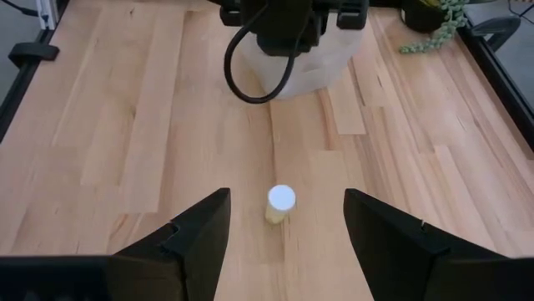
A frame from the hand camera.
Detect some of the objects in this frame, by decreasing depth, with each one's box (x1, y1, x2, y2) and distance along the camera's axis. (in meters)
- black plant pot: [401, 0, 446, 33]; 0.483 m
- green succulent plant: [399, 0, 469, 54]; 0.462 m
- white plastic container: [238, 13, 362, 98]; 0.370 m
- small white cylinder: [265, 185, 296, 224]; 0.258 m

